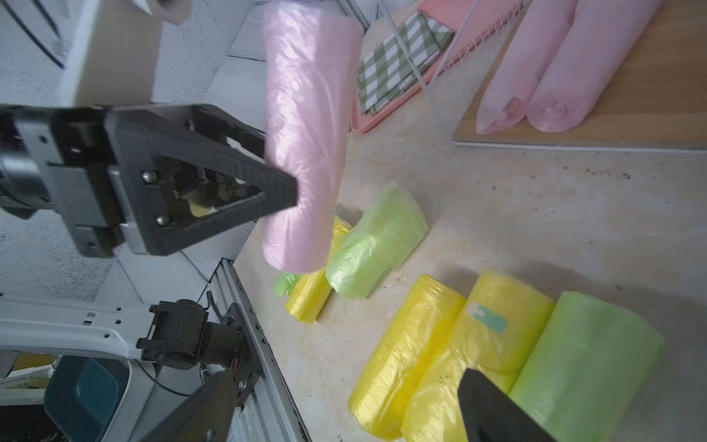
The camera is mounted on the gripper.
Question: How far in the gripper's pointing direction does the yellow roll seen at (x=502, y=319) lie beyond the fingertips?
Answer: 2.5 in more.

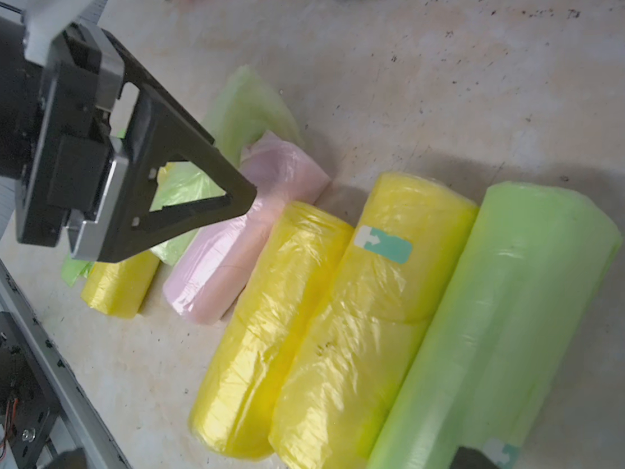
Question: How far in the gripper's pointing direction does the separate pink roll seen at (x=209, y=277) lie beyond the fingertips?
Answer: 5.6 in more.

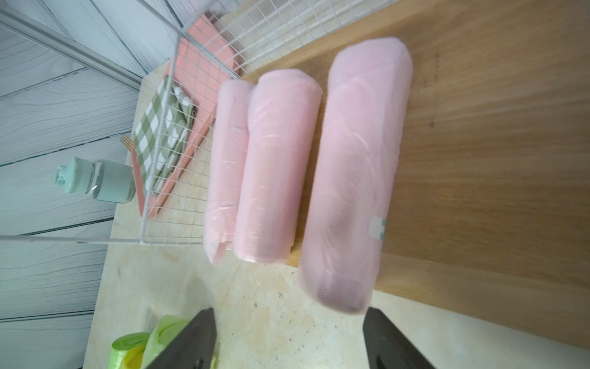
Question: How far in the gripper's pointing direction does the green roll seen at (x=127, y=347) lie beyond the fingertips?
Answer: 3.9 in more.

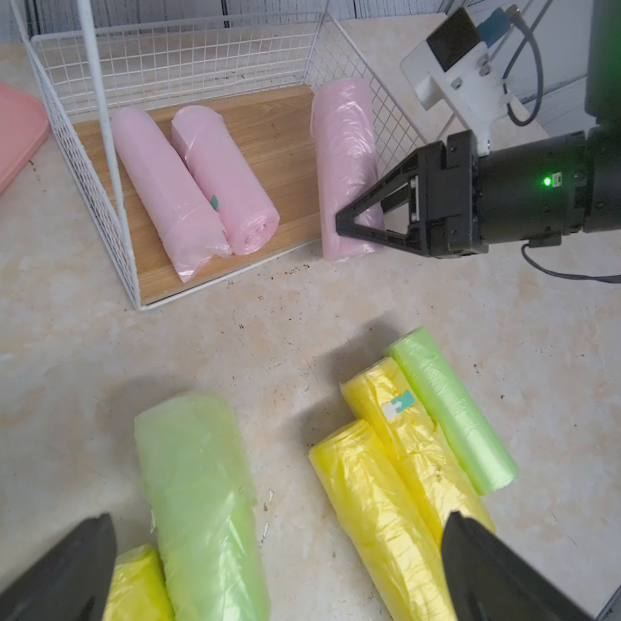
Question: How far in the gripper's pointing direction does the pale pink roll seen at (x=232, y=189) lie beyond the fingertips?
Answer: 9.7 in more.

